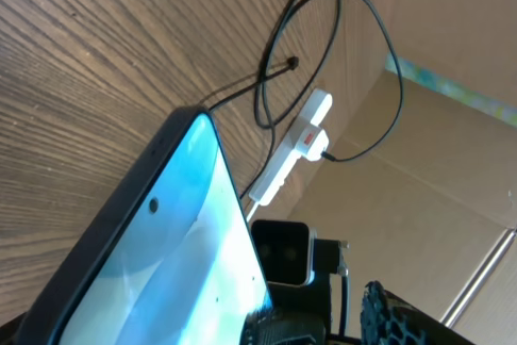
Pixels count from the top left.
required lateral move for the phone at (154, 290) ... left
